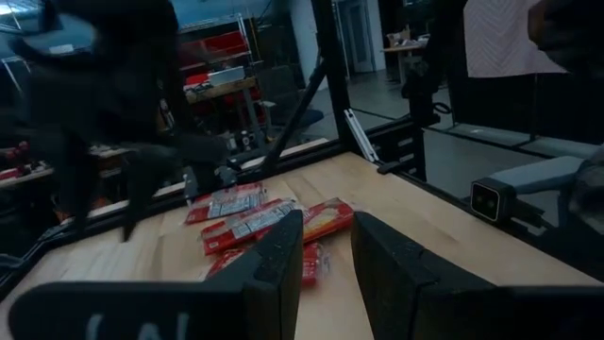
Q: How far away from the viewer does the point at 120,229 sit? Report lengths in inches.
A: Roughly 26.4 in from the viewpoint.
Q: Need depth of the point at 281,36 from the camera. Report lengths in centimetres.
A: Approximately 446.9 cm.
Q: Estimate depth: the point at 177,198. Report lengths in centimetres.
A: Depth: 71.7 cm.
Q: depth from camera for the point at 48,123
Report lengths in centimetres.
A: Around 22.6 cm.
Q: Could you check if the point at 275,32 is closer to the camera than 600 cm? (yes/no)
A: Yes.
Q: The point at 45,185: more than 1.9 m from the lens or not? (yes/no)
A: Yes.
